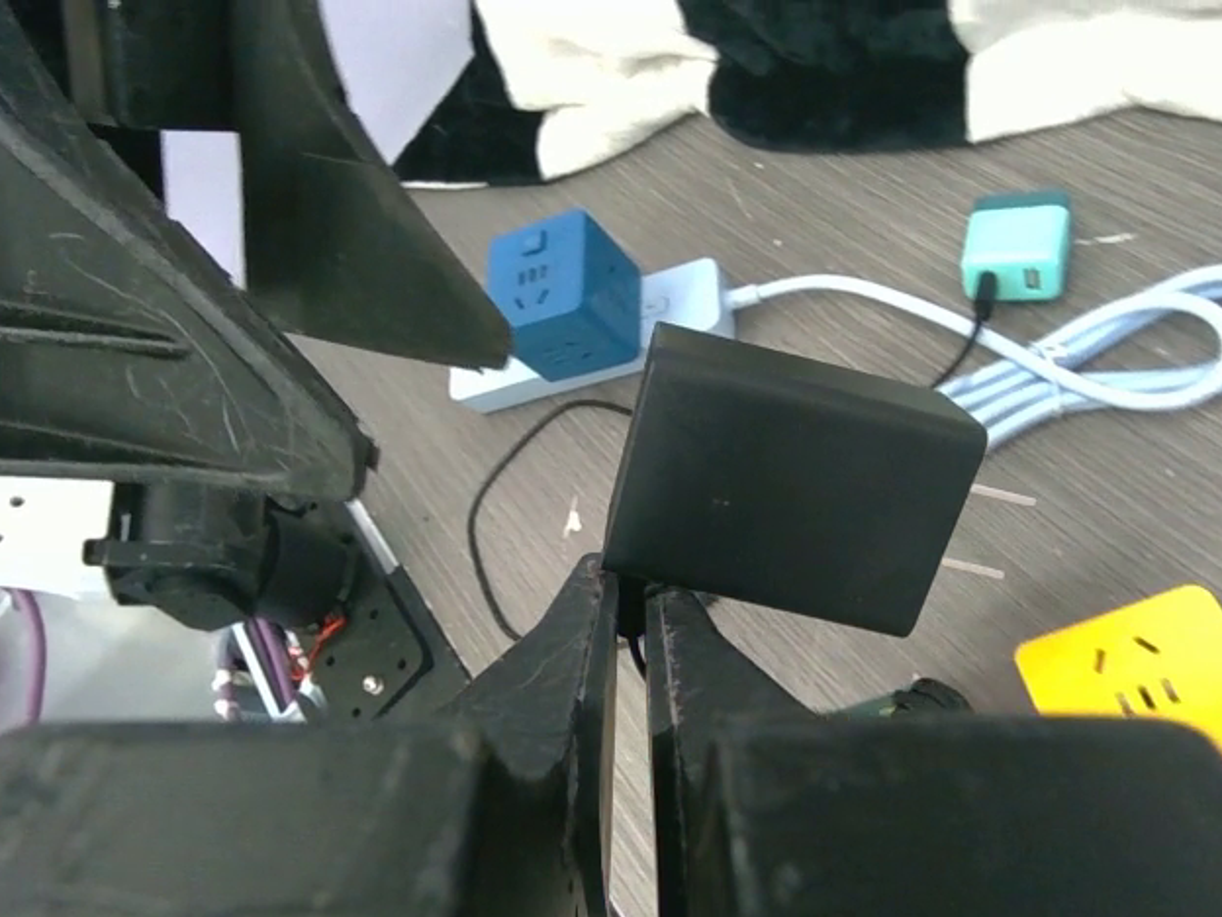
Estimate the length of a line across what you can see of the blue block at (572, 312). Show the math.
Actual size: about 7.9 cm
Endpoints: (542, 220), (592, 370)
Apparent size = sqrt((592 - 542)^2 + (370 - 220)^2) = 158 px
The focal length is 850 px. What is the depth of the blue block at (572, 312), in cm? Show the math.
Depth = focal length * actual size / apparent size = 850 * 7.9 / 158 = 42.5 cm
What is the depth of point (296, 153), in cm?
21.6
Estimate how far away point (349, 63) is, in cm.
62.9
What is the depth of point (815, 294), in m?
0.439
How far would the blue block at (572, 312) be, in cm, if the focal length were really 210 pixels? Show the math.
Depth = focal length * actual size / apparent size = 210 * 7.9 / 158 = 10.5 cm
